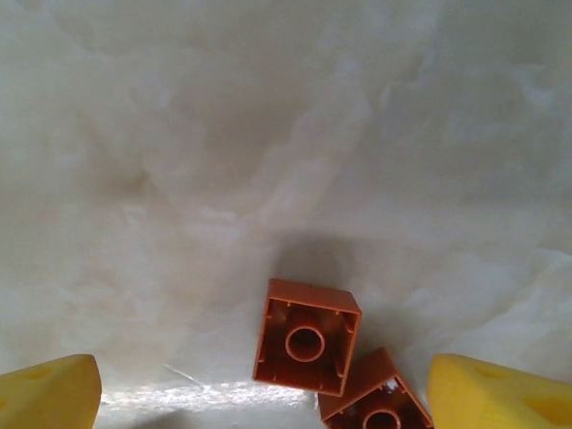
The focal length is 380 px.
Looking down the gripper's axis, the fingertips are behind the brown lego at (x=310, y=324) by 0.03 m.
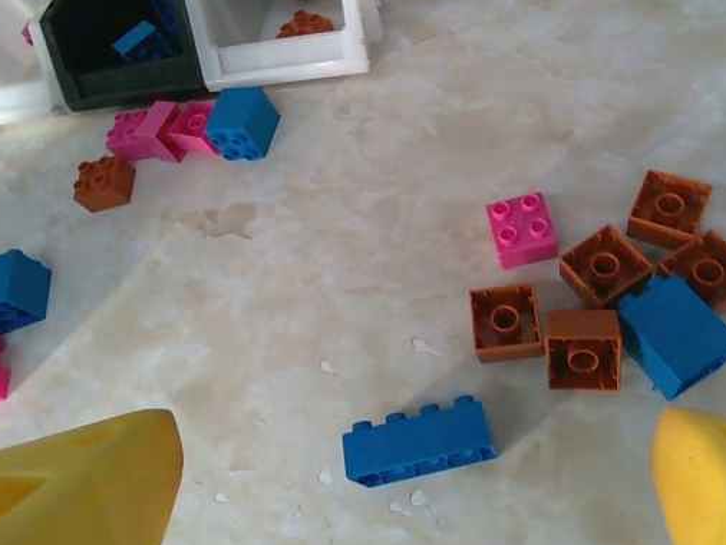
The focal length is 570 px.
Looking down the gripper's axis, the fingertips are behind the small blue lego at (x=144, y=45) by 0.37 m.
